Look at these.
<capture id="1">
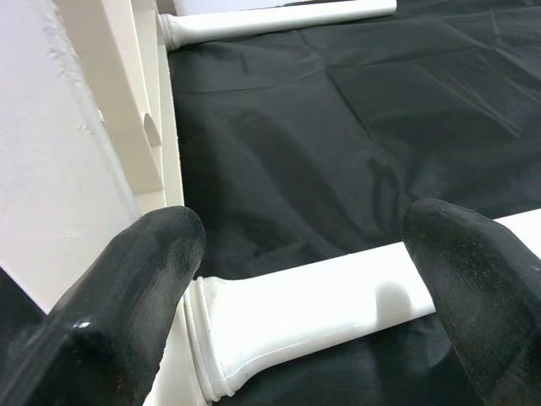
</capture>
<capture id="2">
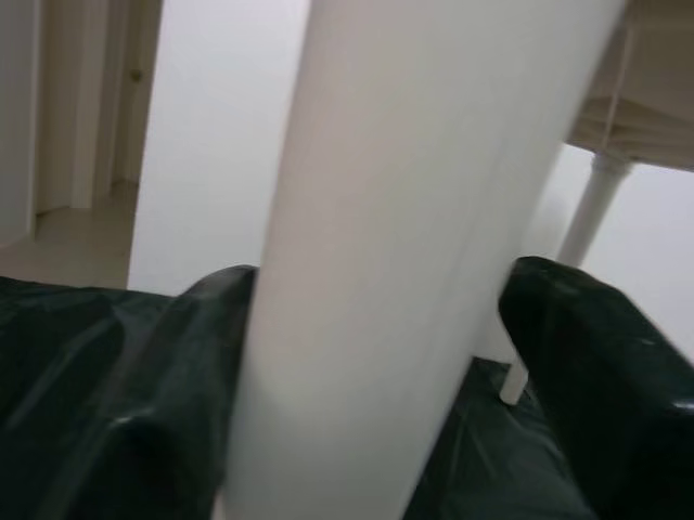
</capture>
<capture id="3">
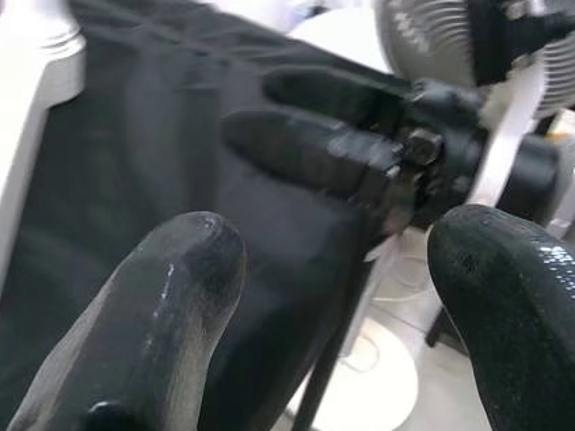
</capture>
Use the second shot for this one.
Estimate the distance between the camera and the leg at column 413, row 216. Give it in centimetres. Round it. 6 cm
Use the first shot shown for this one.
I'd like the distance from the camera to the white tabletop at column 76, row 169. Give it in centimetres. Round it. 8 cm
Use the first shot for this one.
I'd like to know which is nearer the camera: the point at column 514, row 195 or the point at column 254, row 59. The point at column 514, row 195
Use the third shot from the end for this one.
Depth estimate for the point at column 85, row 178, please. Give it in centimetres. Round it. 8 cm
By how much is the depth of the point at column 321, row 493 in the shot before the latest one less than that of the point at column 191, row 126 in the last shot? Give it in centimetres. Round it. 29 cm
